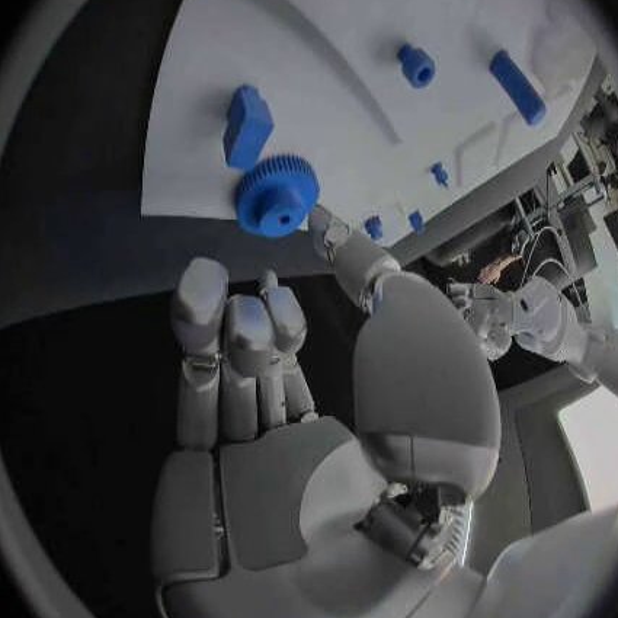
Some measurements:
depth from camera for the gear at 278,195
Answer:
Its depth is about 0.11 meters.
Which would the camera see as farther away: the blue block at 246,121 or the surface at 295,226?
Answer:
It's the surface at 295,226.
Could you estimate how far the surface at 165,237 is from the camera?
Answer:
I'd say 0.12 meters.
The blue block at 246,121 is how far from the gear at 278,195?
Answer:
0.06 meters or so.
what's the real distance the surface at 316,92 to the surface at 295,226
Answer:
0.08 meters
